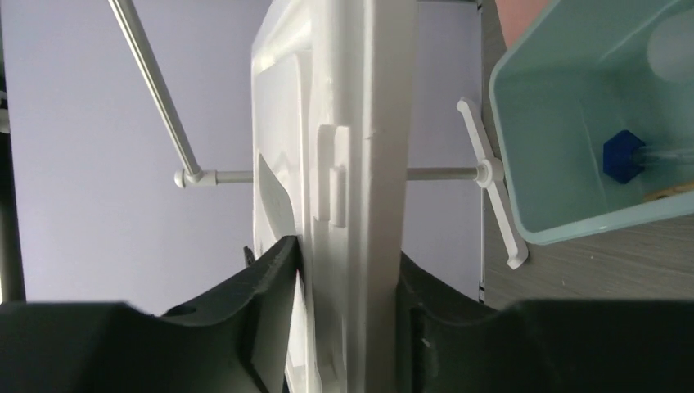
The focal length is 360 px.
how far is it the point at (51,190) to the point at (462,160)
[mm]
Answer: Approximately 839mm.
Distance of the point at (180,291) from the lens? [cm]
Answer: It's about 70.4cm away.
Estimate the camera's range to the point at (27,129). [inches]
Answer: Approximately 25.6in.
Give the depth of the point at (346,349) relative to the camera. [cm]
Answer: The depth is 10.1cm.
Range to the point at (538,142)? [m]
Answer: Depth: 0.406m.
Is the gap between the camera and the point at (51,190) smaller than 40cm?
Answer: No.
